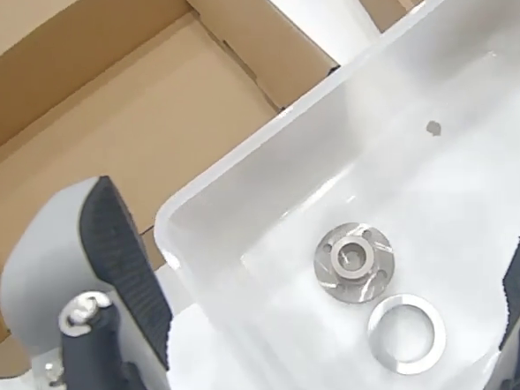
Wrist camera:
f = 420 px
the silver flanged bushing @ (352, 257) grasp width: 56 millimeters
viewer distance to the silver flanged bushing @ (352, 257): 299 millimeters
